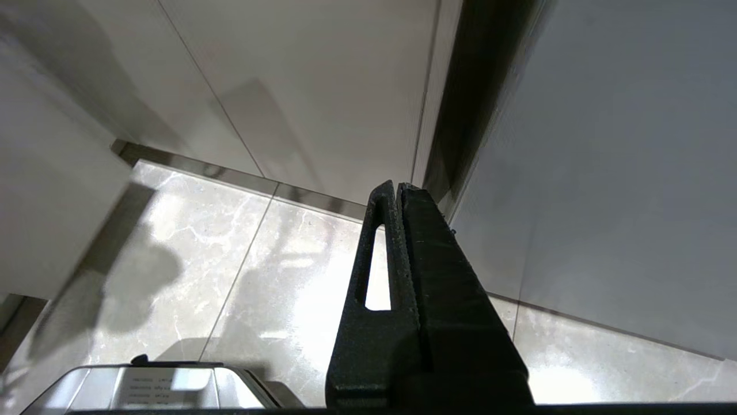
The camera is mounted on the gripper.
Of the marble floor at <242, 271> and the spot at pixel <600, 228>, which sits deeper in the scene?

Seen from the camera, of the marble floor at <242, 271> and the spot at pixel <600, 228> the further one is the marble floor at <242, 271>.

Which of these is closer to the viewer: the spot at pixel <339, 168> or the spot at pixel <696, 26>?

Between the spot at pixel <339, 168> and the spot at pixel <696, 26>, the one closer to the camera is the spot at pixel <696, 26>.

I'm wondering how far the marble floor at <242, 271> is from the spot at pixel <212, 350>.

As the crow flies, the spot at pixel <212, 350> to the marble floor at <242, 271> is 6.8 inches.

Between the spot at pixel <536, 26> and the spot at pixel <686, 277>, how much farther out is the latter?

Along the optical axis, the spot at pixel <686, 277> is offset behind the spot at pixel <536, 26> by 8.8 inches.

